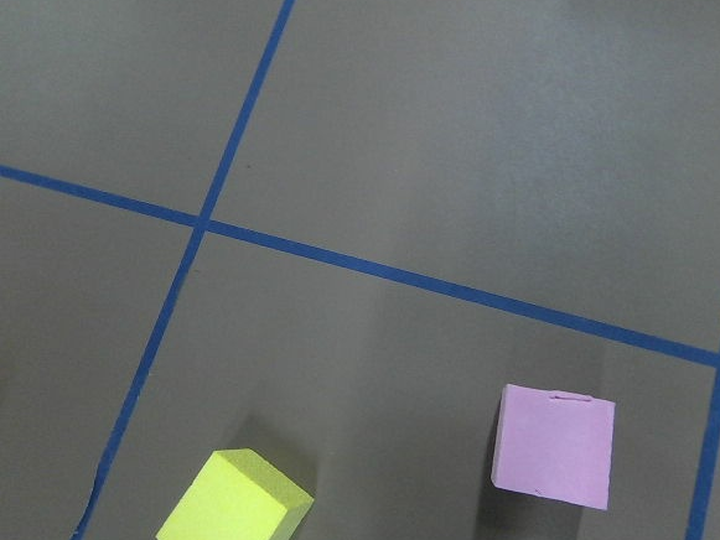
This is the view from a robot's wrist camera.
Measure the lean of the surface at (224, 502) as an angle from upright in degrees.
approx. 90°
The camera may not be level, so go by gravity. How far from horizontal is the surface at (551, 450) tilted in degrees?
approx. 1°
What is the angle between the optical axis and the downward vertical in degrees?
approx. 19°
